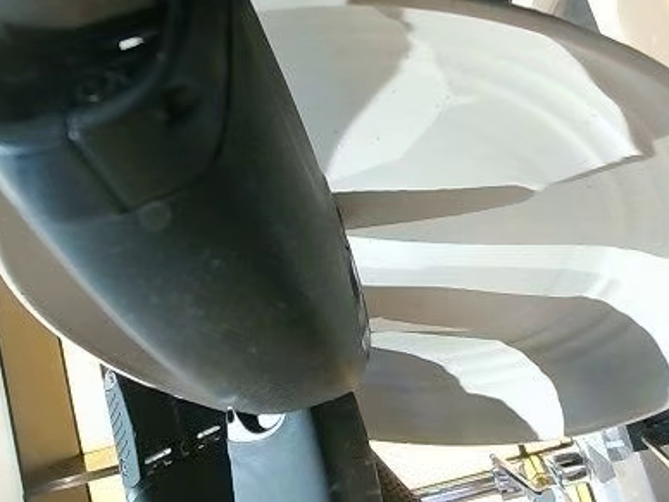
The spot at (x=514, y=370): more than 10 centimetres from the lens or not?
Answer:
yes
Checking: how far is the spot at (x=428, y=52) from my camera right now, in cm? Number only.
Answer:
8.5
Camera-to-spot at (x=378, y=30) range, in cm? Number only.
Answer:
8.1
Estimate the distance between the camera and the spot at (x=252, y=451). Use cm. Number only.
Answer:
14.1
In this picture, how far from the camera is the spot at (x=275, y=442), in cm? Number only.
Answer:
13.6
